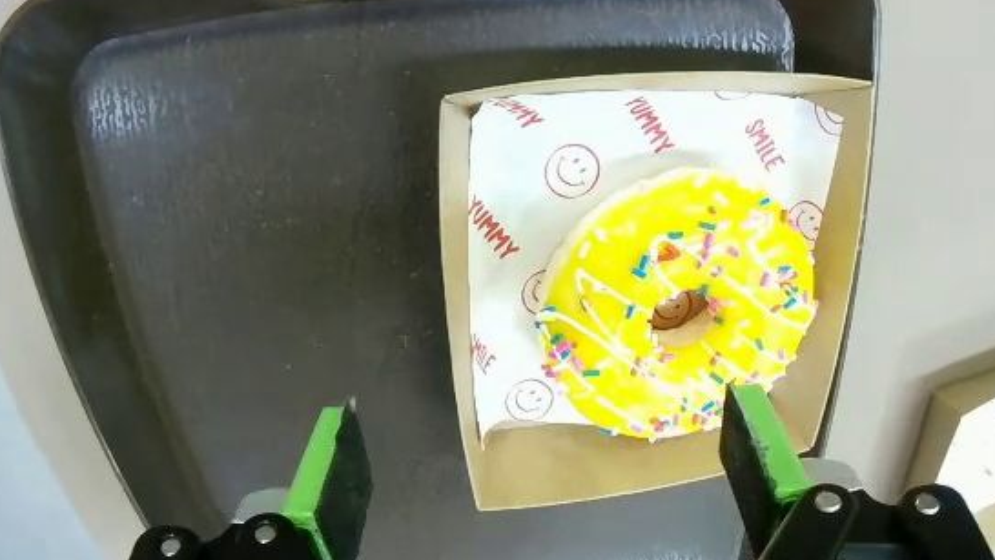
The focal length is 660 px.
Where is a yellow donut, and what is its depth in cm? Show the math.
Location: (698, 232)
Edges: (565, 389), (784, 216)
Size in pixels = sqrt((784 - 565)^2 + (389 - 216)^2) = 279 px
Physical size: about 8.8 cm
Distance from the camera = focal length * physical size / size in pixels = 660 * 8.8 / 279 = 20.8 cm
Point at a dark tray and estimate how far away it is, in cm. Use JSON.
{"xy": [219, 143], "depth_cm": 19.9}
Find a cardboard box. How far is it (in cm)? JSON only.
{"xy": [536, 466], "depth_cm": 22.8}
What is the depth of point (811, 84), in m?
0.201
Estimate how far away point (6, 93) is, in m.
0.157
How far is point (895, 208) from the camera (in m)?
0.254
